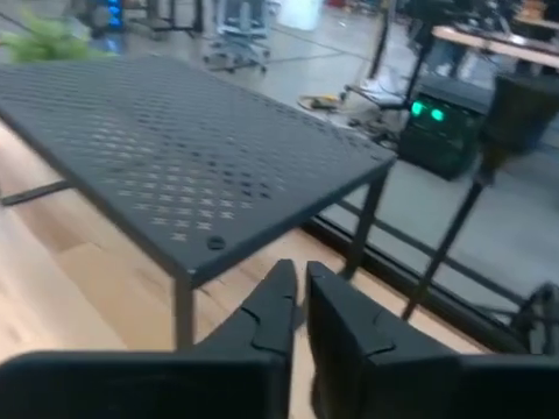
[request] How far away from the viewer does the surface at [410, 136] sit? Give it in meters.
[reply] Maybe 2.717 metres.
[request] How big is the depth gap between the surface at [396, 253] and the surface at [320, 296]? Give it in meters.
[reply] Something like 1.747 metres.
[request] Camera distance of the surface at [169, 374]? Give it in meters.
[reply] 0.035 metres from the camera.
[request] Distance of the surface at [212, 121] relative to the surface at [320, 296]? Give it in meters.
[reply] About 0.248 metres, straight-line.
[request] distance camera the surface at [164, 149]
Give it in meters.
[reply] The surface at [164, 149] sits about 0.253 metres away.
